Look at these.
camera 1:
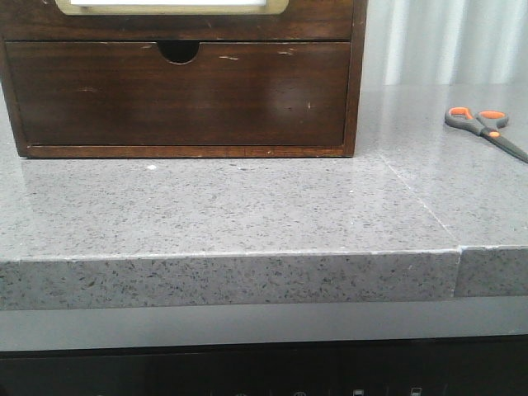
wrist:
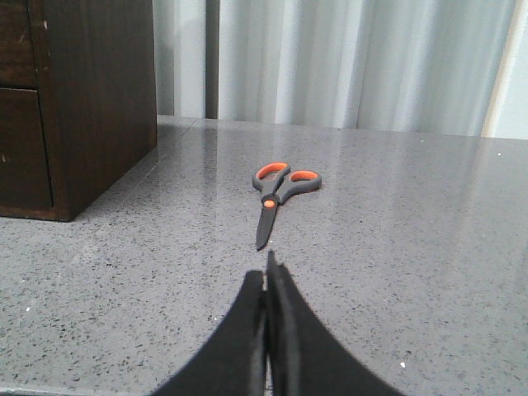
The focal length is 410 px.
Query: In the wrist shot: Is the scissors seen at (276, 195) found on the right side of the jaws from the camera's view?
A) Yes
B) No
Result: A
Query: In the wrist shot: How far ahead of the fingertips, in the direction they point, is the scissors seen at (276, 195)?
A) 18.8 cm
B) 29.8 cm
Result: B
